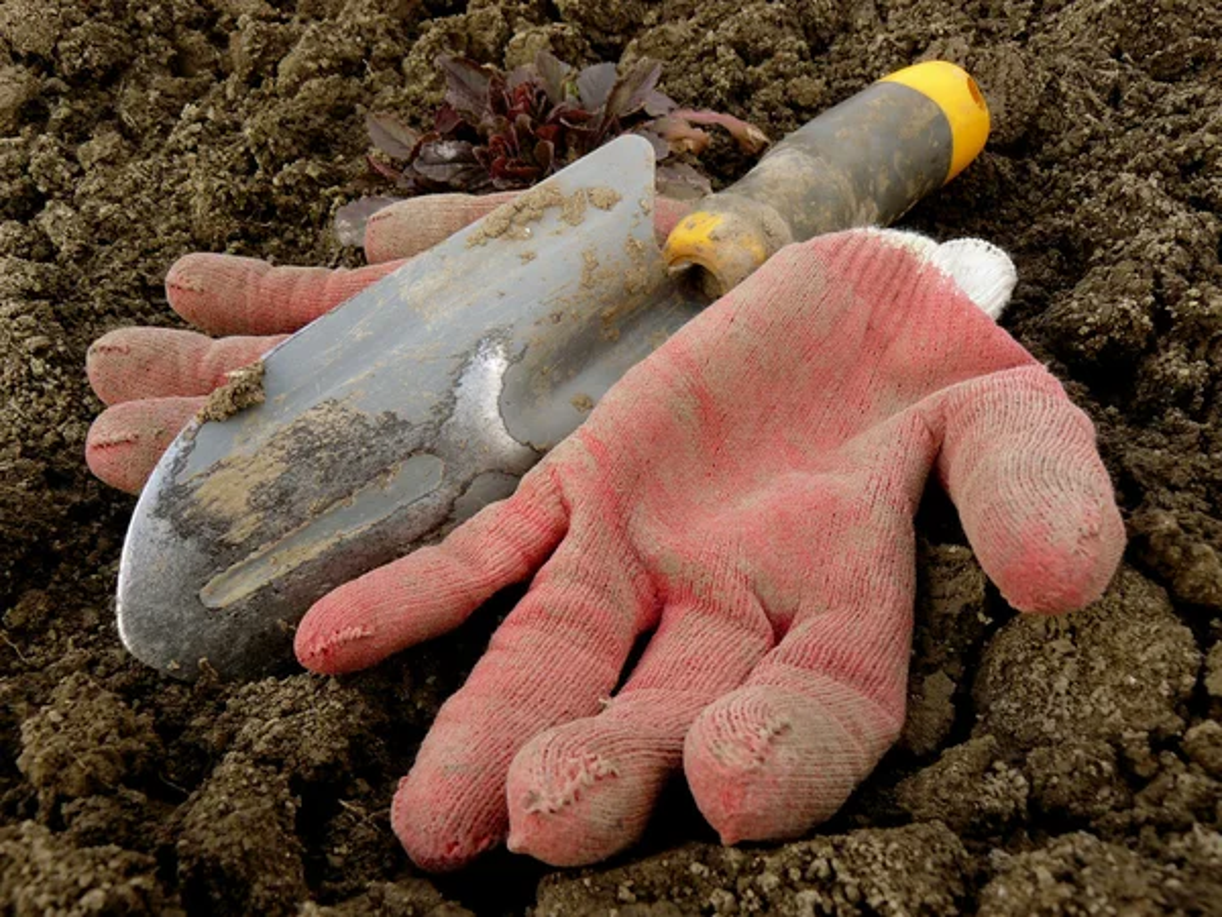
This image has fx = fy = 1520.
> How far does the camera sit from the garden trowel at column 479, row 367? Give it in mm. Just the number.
402
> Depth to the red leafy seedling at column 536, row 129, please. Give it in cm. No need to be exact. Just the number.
48
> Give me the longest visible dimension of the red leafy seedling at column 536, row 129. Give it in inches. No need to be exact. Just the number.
5
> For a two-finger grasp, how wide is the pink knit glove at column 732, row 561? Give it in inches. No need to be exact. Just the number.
4
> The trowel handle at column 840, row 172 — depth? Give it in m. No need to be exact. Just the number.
0.45
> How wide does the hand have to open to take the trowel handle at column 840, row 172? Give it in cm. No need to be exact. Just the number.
4
